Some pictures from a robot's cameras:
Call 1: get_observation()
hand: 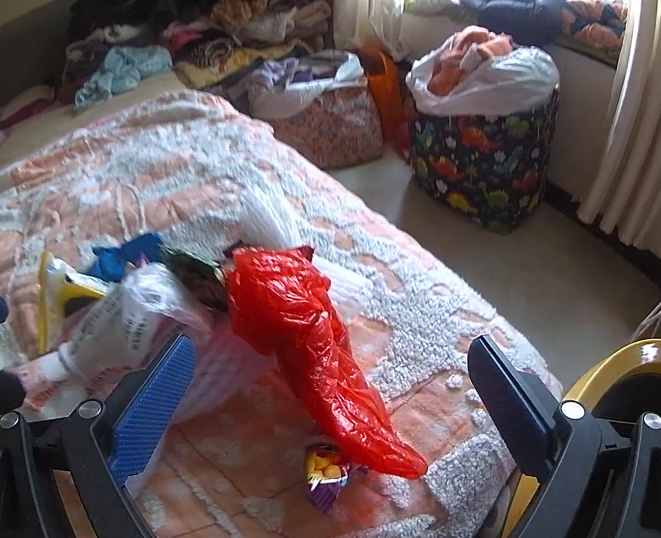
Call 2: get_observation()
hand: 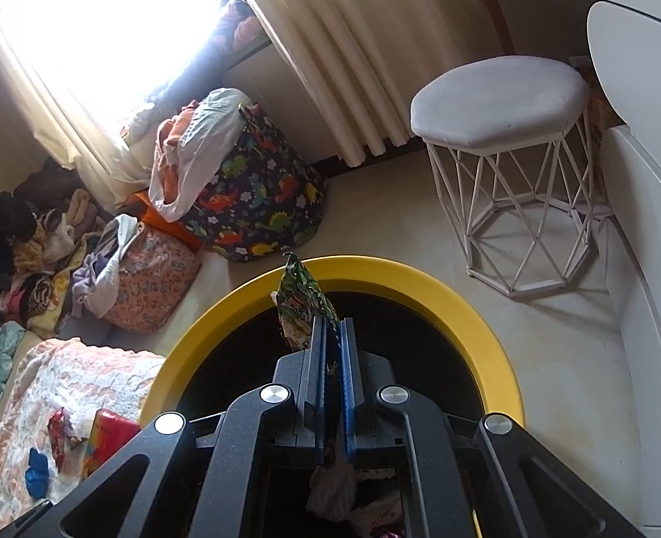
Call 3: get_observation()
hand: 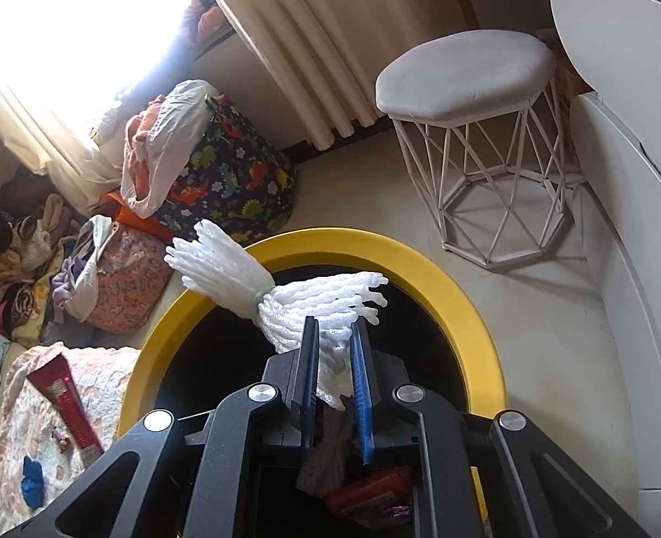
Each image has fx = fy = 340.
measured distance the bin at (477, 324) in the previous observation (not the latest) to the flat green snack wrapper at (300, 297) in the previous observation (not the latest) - 0.098 m
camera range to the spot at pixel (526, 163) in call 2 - 0.880 m
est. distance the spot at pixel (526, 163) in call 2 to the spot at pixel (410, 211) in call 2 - 0.415 m
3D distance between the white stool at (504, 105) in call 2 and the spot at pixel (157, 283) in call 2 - 1.412 m
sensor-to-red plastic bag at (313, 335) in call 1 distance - 0.155 m
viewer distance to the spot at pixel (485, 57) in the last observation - 0.441 m
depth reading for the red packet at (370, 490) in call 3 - 0.277 m
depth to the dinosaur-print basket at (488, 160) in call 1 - 0.876 m
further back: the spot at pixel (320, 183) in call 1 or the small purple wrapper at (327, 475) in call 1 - the spot at pixel (320, 183) in call 1
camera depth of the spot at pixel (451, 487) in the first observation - 0.159 m
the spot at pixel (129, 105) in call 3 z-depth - 1.204 m
